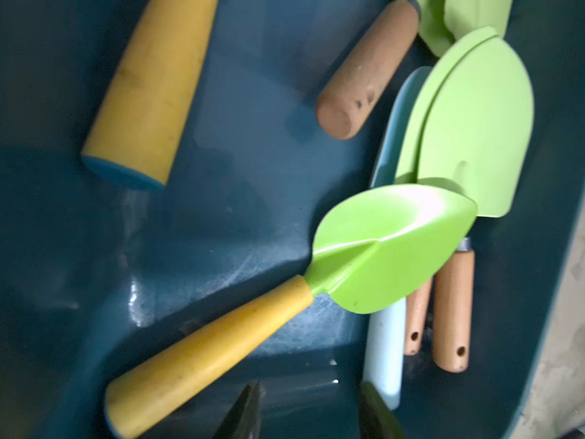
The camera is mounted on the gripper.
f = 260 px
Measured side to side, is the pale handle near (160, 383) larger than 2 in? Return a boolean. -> False
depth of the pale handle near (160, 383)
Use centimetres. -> 12.0 cm
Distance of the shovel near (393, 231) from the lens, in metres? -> 0.157 m
